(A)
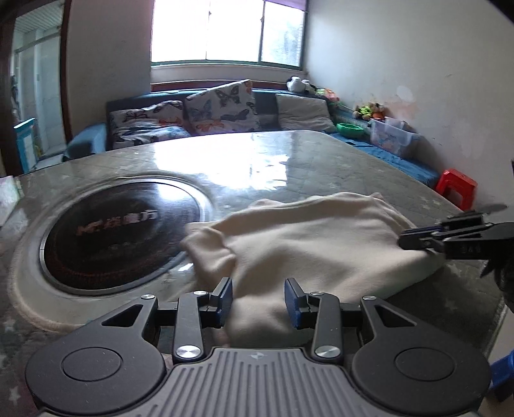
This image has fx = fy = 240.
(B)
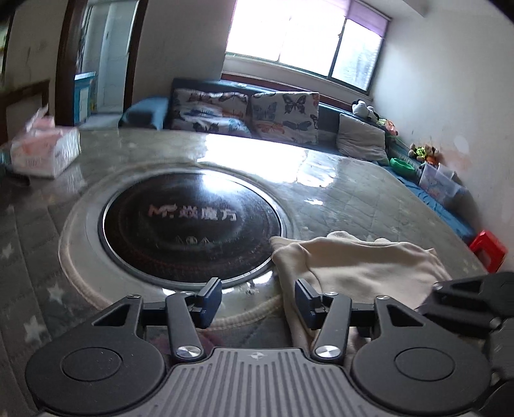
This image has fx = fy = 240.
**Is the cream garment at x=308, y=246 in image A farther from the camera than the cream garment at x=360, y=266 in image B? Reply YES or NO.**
NO.

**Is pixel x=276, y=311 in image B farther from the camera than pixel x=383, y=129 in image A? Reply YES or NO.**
NO.

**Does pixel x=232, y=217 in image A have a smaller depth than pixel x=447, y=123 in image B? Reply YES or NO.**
YES.

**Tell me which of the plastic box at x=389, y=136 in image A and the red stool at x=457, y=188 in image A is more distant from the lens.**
plastic box

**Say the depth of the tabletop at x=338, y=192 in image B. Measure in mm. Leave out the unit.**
437

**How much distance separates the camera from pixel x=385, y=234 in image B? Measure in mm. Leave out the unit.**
354

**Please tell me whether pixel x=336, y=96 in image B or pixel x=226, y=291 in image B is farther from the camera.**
pixel x=336, y=96 in image B

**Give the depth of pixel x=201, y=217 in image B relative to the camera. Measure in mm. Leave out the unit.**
290

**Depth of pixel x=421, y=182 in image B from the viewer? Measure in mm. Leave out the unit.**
1814

